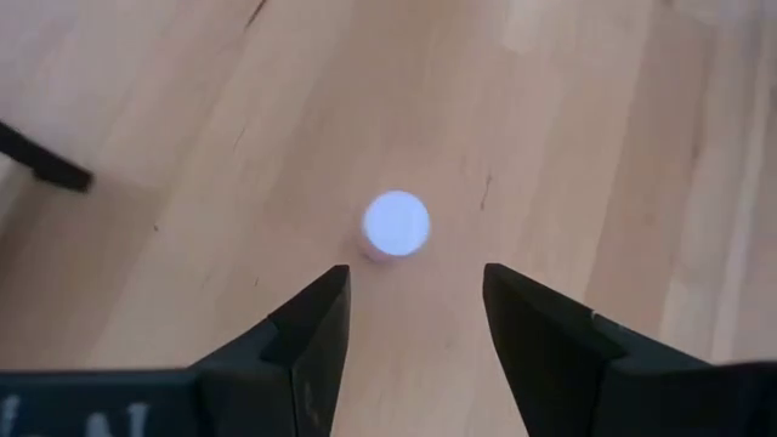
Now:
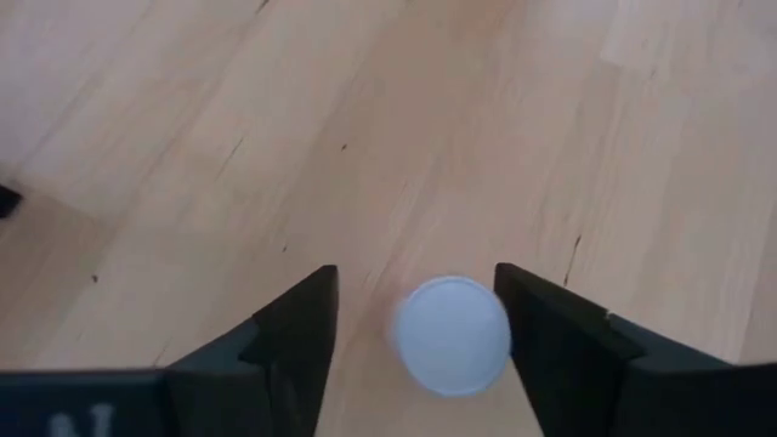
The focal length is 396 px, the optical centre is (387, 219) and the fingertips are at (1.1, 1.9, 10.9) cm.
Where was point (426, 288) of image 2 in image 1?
[385, 200]
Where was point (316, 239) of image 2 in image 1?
[309, 193]
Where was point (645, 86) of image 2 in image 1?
[531, 60]
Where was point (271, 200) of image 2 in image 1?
[273, 168]
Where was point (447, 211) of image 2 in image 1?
[400, 163]
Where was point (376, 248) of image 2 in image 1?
[352, 193]
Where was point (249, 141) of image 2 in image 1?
[252, 125]
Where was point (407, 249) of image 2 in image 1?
[374, 191]
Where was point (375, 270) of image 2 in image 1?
[352, 206]
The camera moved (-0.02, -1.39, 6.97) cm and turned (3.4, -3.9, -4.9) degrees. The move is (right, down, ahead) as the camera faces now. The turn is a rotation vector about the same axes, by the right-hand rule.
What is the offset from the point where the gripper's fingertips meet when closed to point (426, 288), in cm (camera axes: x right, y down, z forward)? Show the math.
Match in image 1: (385, 200)
Lens distortion: small
With the camera's turn undone = (385, 200) rotated by (-3.4, 3.9, 4.9) degrees = (413, 225)
Parallax in y = 225 − 288 = -63 px
Pixels from centre = 225 − 219 = 6 px
Depth = (focal length × move down − pixels from centre × move ahead) / parallax = (396 × (-1.39) − 6 × 6.97) / (-63) = (-550.44 − 41.82) / (-63) = -592.26 / (-63) = 9.4 cm
Right of the camera = (x − centre x) × depth / focal length = (426 − 387) × 9.4 / 396 = 0.9 cm
Down from the camera = (y − centre y) × depth / focal length = (288 − 219) × 9.4 / 396 = 1.6 cm
Offset = (right, down, depth) − fingertips = (0.9, 1.6, 9.4) − (1.1, 1.9, 10.9) = (-0.2, -0.3, -1.5) cm
Between the fingers? yes
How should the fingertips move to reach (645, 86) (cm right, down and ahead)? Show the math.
Match in image 1: (531, 60)
Lens distortion: small
With the camera's turn undone = (531, 60) rotated by (-3.4, 3.9, 4.9) degrees = (571, 97)
Parallax in x = 571 − 645 = -74 px
Pixels from centre = 571 − 387 = 184 px
Depth = (focal length × move right − pixels from centre × move ahead) / parallax = (396 × (-0.02) − 184 × 6.97) / (-74) = (-7.92 − 1282.48) / (-74) = -1290.4 / (-74) = 17.4 cm
Right of the camera ≈ 11.5 cm
Down from the camera ≈ -5.9 cm
Offset = (right, down, depth) − fingertips = (11.5, -5.9, 17.4) − (1.1, 1.9, 10.9) = (10.4, -7.8, 6.5) cm
Between the fingers? no
